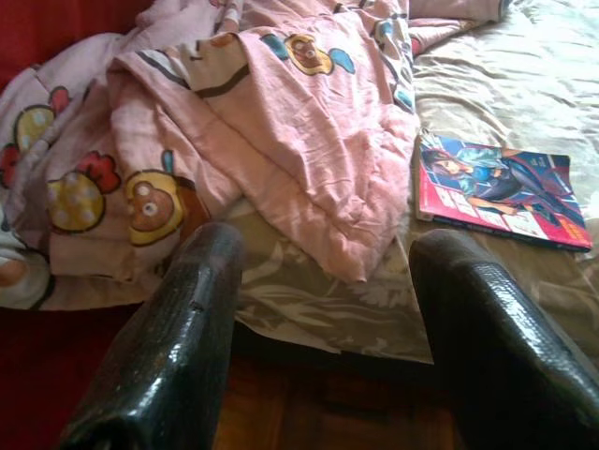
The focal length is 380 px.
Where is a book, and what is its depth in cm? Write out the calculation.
Location: (501, 187)
Opposite edges: (415, 178), (577, 203)
Span in pixels = √((577 - 415)² + (203 - 178)²) = 164 px
Physical span ≈ 22.6 cm
Depth = focal length · physical span / span in pixels = 380 · 22.6 / 164 = 52.4 cm
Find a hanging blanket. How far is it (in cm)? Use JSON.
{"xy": [282, 141], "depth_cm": 44.7}
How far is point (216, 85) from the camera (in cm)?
46.9
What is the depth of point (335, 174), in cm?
46.5
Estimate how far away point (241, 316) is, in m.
0.572
